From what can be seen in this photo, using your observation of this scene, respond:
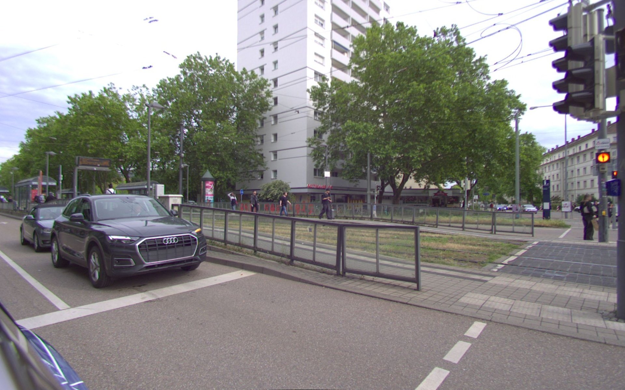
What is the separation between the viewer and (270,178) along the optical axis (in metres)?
50.4

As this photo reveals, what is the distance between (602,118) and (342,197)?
4627 cm

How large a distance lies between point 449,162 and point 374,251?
3692 centimetres

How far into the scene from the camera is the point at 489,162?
32.7 metres

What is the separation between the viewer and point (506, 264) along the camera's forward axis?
7521 millimetres

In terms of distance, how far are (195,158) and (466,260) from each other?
43191 mm

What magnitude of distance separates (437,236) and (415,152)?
1948cm

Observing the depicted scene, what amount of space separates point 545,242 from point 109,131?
53372 mm

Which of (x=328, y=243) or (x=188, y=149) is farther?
(x=188, y=149)

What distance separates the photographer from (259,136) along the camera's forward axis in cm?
5233

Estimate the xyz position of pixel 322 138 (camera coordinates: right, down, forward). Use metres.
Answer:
(2.29, -8.13, 48.94)

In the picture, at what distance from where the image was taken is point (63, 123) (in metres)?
47.8

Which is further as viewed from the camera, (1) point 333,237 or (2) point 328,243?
(1) point 333,237

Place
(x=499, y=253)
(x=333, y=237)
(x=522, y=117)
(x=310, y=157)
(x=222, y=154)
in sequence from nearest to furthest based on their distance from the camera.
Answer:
(x=499, y=253) < (x=333, y=237) < (x=522, y=117) < (x=222, y=154) < (x=310, y=157)

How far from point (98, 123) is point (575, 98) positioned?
5337cm

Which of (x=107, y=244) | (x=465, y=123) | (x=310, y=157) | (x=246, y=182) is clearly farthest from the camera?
(x=246, y=182)

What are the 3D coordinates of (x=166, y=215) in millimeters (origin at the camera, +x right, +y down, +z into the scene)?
(-3191, 476, 7320)

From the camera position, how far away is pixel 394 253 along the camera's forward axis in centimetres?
916

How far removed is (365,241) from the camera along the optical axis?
40.4 ft

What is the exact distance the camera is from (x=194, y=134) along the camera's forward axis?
44392mm

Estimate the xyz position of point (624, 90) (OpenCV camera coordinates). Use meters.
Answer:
(3.62, -1.16, 3.71)

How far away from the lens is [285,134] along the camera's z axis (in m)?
48.4

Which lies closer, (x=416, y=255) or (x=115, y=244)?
(x=115, y=244)
